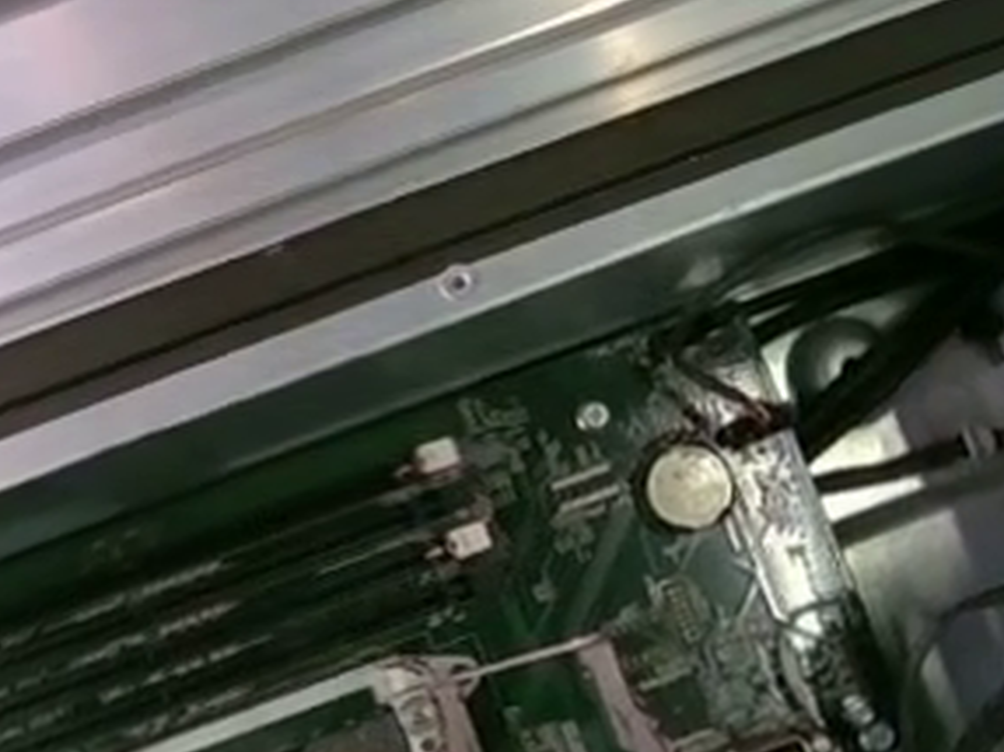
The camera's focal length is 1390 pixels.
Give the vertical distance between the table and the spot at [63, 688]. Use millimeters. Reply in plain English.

Measured up from the table, the spot at [63, 688] is at 19mm.

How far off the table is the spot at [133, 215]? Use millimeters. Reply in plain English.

Relative to the table, the height of the spot at [133, 215] is 0mm.

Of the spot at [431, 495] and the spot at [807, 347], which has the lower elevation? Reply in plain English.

The one that's lower is the spot at [807, 347].

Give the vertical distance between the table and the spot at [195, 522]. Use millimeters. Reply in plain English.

Measured up from the table, the spot at [195, 522] is at 20mm.

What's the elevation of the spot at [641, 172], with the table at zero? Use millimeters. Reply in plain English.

Measured up from the table, the spot at [641, 172] is at 166mm.

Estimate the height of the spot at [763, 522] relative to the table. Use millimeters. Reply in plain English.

Measured up from the table, the spot at [763, 522] is at 17mm.

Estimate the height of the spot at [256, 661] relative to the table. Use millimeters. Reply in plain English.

Relative to the table, the height of the spot at [256, 661] is 19mm.

